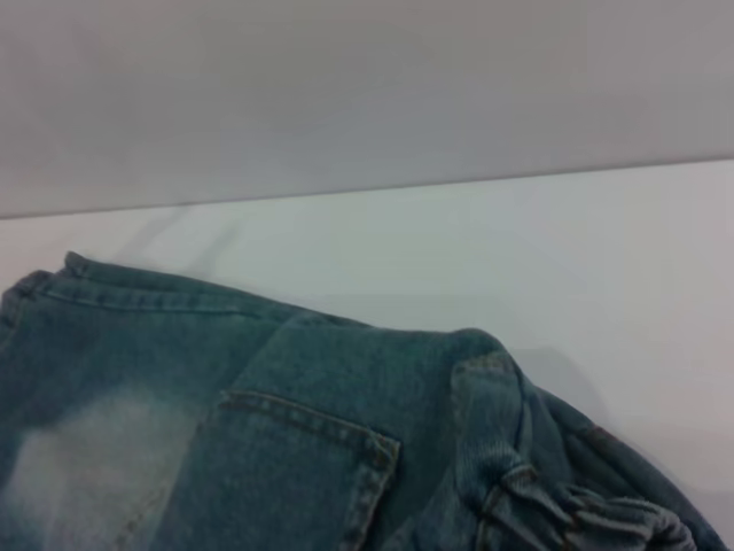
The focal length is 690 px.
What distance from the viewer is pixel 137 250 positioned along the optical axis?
490 mm

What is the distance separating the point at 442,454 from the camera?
269mm

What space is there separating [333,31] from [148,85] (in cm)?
13.4

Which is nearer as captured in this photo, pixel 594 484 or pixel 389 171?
pixel 594 484

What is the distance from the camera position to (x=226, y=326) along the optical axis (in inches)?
14.56

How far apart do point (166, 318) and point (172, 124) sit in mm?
124

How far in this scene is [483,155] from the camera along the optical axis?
0.377 m

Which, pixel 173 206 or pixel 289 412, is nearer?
pixel 289 412

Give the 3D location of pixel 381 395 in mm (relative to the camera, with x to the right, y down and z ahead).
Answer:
(3, 50, 293)

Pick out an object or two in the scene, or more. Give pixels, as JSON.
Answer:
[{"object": "shorts", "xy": [231, 380]}, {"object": "gathered waist", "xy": [575, 511]}]

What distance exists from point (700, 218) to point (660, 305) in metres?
0.047

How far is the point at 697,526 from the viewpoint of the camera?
8.68 inches

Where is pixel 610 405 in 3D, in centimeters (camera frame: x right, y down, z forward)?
(9.2, 5.0, 27.3)

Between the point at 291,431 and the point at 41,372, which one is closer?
the point at 291,431

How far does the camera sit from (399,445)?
27.6 centimetres

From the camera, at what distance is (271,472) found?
285 mm

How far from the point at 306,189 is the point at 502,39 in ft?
0.571

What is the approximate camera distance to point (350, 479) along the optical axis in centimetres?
27.3
